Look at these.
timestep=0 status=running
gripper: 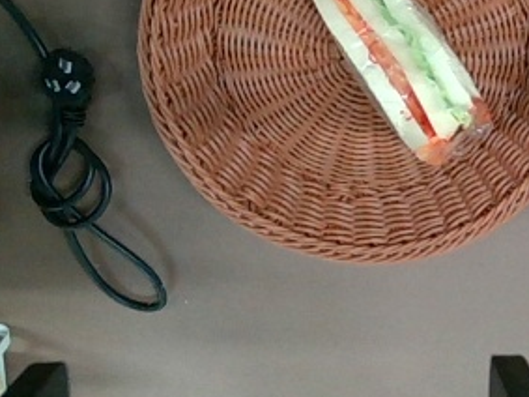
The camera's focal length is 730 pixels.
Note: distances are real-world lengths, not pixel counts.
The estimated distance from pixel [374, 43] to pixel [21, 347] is 441 millimetres.
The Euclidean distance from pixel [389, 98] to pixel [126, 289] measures 326 millimetres.
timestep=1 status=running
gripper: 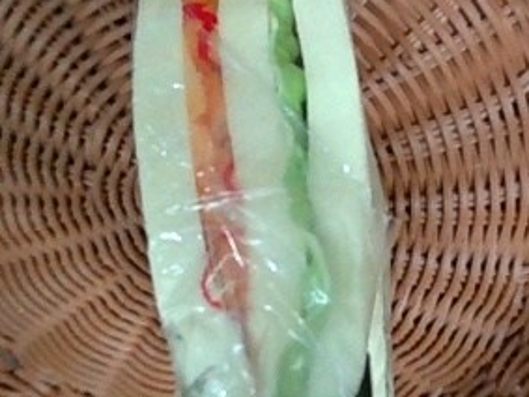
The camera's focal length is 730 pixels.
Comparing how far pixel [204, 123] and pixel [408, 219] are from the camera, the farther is pixel [408, 219].
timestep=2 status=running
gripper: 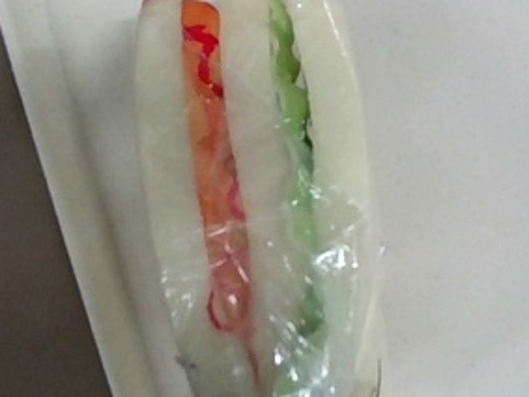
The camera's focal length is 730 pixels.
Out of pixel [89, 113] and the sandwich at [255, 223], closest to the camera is the sandwich at [255, 223].
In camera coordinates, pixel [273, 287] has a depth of 126 millimetres.
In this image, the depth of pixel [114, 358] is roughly 251 millimetres.
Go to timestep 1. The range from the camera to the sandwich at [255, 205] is 149 millimetres.
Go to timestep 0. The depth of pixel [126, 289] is 641 millimetres.
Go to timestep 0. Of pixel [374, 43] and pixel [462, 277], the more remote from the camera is pixel [462, 277].
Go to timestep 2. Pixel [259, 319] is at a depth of 125 millimetres.
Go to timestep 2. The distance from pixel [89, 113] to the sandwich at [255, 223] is 117 millimetres.
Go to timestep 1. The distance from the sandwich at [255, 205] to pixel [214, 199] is 9 millimetres.
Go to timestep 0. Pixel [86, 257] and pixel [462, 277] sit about 304 millimetres from each other.
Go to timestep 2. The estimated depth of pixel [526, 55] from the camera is 229 millimetres.
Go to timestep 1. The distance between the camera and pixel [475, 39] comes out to 198 millimetres.
